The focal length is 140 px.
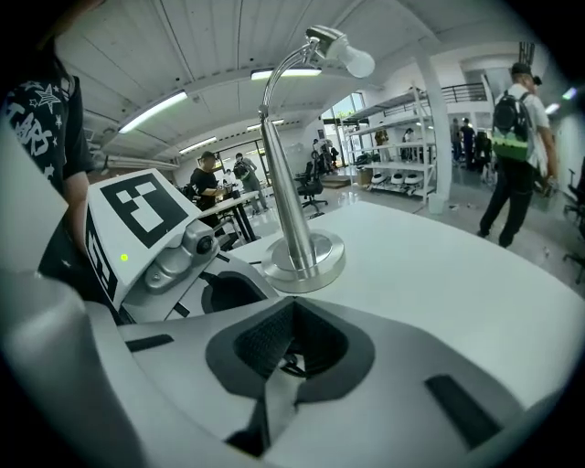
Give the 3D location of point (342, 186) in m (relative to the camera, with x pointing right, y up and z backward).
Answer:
(1.423, 1.240, -3.774)

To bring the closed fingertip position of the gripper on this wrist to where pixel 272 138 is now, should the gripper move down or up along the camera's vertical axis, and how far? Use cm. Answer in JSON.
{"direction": "up", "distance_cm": 18.0}

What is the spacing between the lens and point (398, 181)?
88.90 inches

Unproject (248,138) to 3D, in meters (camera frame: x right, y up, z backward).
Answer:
(-1.658, 3.379, -4.442)

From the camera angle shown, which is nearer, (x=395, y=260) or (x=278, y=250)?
(x=395, y=260)

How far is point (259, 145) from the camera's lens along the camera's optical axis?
179.78 inches

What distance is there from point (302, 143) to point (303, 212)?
211.35 inches

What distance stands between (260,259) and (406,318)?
0.933ft

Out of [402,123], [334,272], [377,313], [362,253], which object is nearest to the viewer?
[377,313]

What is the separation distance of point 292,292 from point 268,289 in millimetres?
73

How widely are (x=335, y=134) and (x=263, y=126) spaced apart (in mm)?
5827

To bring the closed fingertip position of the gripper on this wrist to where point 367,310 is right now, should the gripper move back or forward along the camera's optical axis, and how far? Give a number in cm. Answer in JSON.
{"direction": "forward", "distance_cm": 3.7}

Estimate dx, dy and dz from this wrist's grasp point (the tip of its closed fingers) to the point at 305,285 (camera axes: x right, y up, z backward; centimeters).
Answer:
(2.5, -2.8, -8.5)

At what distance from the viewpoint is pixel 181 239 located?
0.093 metres

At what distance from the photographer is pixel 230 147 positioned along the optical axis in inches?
175.47

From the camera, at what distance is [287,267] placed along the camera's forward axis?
21.6 cm

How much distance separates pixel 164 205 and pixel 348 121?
411.0 cm

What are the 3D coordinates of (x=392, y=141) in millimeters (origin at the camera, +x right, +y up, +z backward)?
(2052, 1828, -2193)

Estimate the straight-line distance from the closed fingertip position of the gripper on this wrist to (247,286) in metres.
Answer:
0.050

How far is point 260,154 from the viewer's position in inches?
183.11

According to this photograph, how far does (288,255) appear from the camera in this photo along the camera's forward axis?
0.241 m

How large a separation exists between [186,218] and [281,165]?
136mm

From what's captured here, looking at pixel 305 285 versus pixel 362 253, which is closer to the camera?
pixel 305 285

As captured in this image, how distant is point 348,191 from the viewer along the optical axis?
10.721 ft

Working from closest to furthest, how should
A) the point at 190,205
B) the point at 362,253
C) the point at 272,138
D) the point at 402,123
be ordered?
the point at 190,205 → the point at 272,138 → the point at 362,253 → the point at 402,123

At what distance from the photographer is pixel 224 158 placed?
4.599m

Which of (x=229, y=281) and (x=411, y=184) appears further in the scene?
(x=411, y=184)
